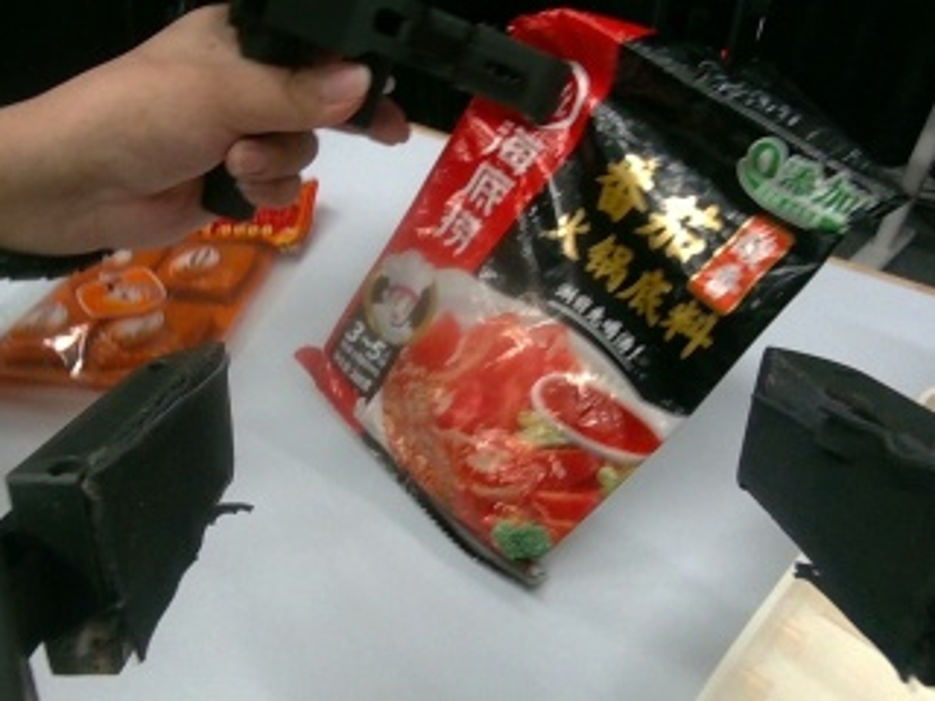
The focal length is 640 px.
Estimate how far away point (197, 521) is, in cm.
8.4
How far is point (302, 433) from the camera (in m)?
0.34
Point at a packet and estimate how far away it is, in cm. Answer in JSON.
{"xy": [615, 235], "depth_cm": 23.2}
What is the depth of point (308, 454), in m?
0.33
